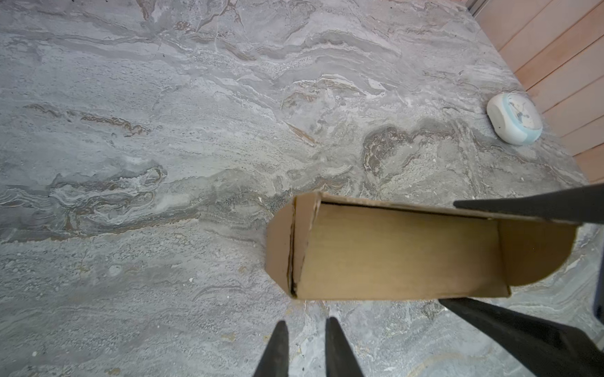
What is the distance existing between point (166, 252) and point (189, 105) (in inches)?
7.07

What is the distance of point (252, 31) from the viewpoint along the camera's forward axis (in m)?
0.396

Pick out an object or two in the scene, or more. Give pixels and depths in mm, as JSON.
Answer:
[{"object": "paper box", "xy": [395, 254], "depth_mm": 136}]

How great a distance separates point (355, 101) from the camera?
397 millimetres

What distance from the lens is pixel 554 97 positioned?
55.8 centimetres

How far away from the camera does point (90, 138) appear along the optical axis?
271 millimetres

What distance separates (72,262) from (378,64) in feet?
1.688

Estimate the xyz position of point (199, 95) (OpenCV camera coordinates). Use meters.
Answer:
(-0.140, -0.118, 0.326)

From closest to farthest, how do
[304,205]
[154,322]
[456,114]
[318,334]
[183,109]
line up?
1. [304,205]
2. [154,322]
3. [318,334]
4. [183,109]
5. [456,114]

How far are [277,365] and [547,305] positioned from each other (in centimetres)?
48.4

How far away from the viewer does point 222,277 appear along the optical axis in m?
0.249

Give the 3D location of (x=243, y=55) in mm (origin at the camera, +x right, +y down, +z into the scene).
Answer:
(-91, -193, 372)

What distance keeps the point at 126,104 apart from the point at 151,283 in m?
0.207

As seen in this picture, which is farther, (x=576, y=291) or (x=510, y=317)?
(x=576, y=291)

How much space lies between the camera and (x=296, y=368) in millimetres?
233

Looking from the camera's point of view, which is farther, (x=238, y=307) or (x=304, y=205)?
(x=238, y=307)

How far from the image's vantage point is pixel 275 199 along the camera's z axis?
0.974ft

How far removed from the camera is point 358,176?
13.42 inches
